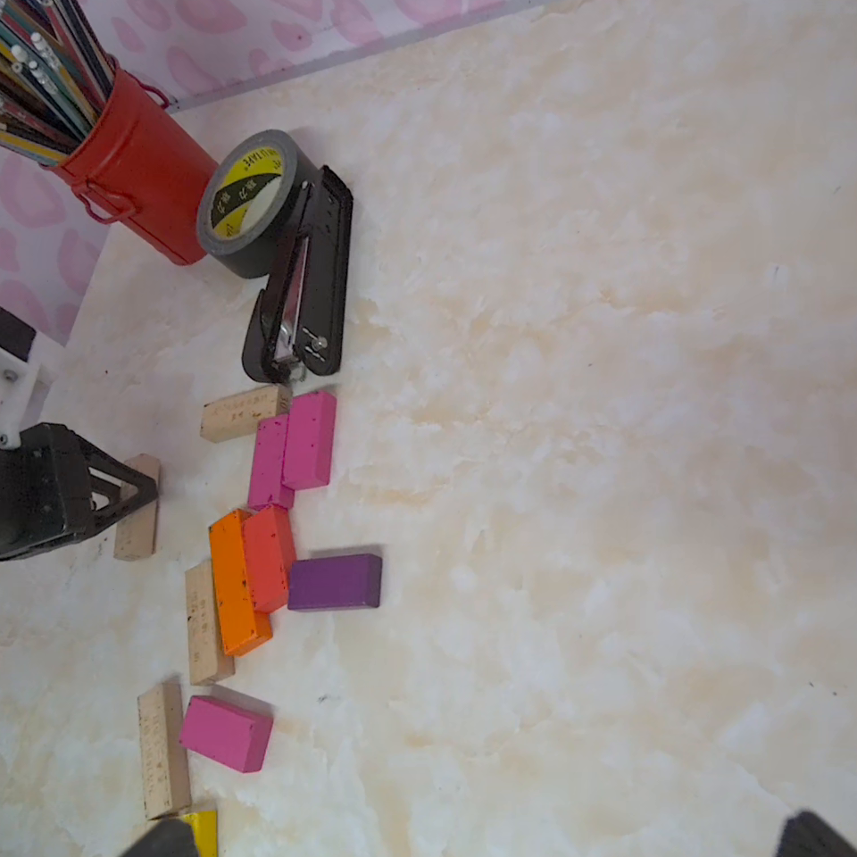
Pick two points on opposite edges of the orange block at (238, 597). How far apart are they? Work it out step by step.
Physical size ≈ 9.0 cm
Opposite edges: (222, 517), (249, 651)
Size in the image = √((249 − 222)² + (651 − 517)²) = 137 px
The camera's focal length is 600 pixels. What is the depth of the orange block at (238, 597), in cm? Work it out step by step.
Depth = focal length × physical size ÷ size in the image = 600 × 9.0 ÷ 137 = 39.4 cm
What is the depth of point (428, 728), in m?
0.324
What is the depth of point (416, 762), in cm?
32.1
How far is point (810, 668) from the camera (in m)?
0.254
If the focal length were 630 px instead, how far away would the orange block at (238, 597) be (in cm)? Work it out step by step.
Depth = focal length × physical size ÷ size in the image = 630 × 9.0 ÷ 137 = 41.4 cm
